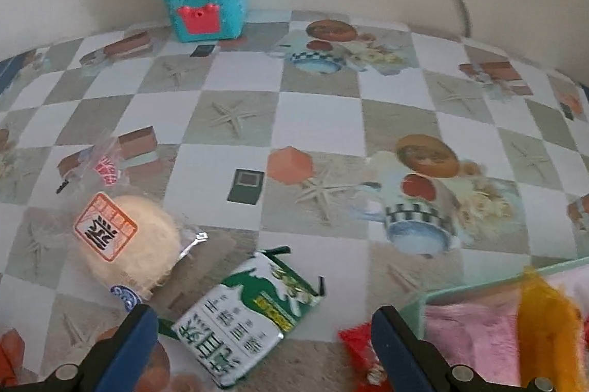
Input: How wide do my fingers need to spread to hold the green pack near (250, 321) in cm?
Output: 4.0cm
